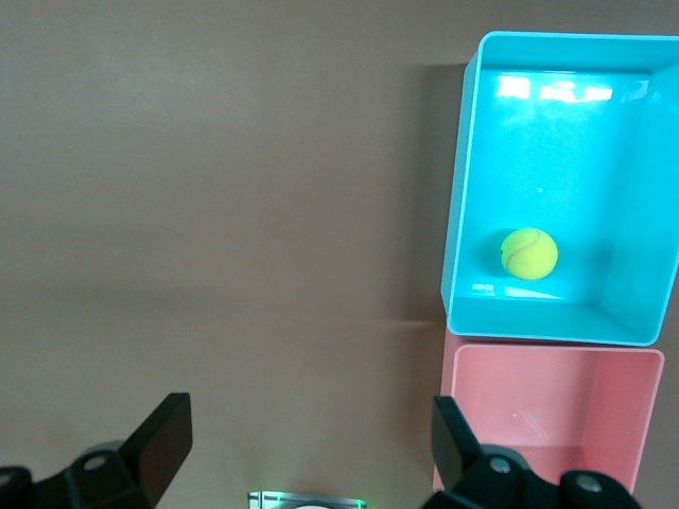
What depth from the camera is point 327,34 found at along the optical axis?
0.486 metres

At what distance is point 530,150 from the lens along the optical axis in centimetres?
50.9

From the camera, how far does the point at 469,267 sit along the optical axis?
0.551 meters

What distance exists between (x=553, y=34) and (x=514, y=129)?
0.134 metres

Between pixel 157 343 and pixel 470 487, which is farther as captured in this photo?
pixel 157 343

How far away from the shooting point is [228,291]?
573 mm

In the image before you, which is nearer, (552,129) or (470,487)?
(470,487)

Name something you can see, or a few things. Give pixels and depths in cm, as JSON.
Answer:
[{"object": "yellow-green tennis ball", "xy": [528, 255], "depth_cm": 49.2}, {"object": "pink bin", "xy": [552, 407], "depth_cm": 59.6}, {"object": "blue bin", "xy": [458, 212], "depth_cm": 45.5}]

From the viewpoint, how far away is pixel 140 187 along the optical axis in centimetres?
54.2

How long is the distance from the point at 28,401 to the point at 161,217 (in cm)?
38.1

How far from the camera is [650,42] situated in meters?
0.384

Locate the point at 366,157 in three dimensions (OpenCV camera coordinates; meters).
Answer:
(0.031, -0.125, 0.520)

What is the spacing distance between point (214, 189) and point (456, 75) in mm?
335

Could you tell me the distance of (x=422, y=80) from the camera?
0.495 metres

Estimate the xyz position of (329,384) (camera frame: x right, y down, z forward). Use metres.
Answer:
(-0.019, 0.189, 0.603)

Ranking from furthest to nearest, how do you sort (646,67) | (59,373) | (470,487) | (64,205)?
(59,373)
(64,205)
(646,67)
(470,487)

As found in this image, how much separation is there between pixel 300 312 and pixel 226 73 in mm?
324

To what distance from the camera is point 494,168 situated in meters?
0.517
